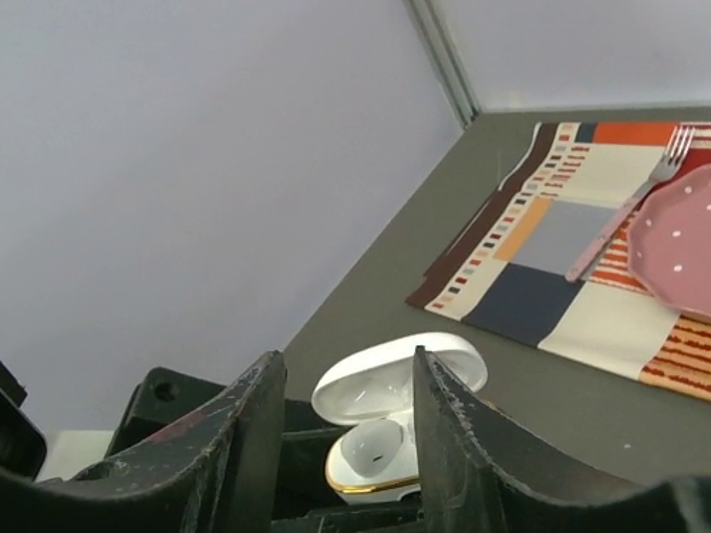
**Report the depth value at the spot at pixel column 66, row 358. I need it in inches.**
22.9 inches

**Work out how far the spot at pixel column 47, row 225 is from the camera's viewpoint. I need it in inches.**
21.7 inches

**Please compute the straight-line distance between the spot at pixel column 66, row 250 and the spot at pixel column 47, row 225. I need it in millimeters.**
30 millimeters

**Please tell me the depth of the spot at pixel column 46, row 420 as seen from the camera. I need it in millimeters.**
577 millimeters

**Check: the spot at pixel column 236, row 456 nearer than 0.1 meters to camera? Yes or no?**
Yes

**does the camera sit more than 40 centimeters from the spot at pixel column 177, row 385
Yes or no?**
No

